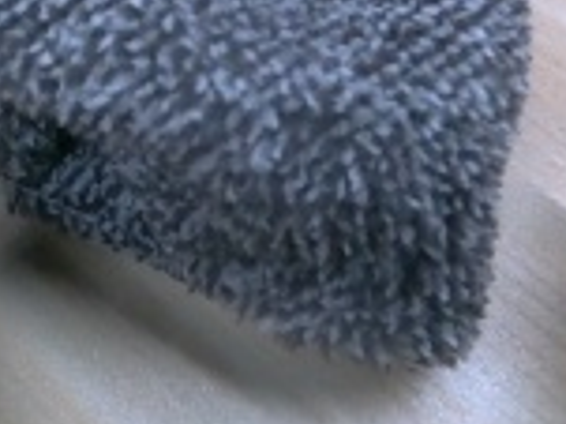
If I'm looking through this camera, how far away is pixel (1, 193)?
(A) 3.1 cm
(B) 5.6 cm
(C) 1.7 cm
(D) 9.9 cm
(D)
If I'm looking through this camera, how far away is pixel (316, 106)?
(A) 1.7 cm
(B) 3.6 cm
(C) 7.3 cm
(C)
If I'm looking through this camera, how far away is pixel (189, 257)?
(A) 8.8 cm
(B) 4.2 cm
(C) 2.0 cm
(A)
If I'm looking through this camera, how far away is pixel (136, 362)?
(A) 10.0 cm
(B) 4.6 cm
(A)
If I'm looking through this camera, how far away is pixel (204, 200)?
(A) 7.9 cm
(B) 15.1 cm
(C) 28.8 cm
(A)
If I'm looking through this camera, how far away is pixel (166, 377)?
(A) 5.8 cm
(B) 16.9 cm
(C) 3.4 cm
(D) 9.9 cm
(D)
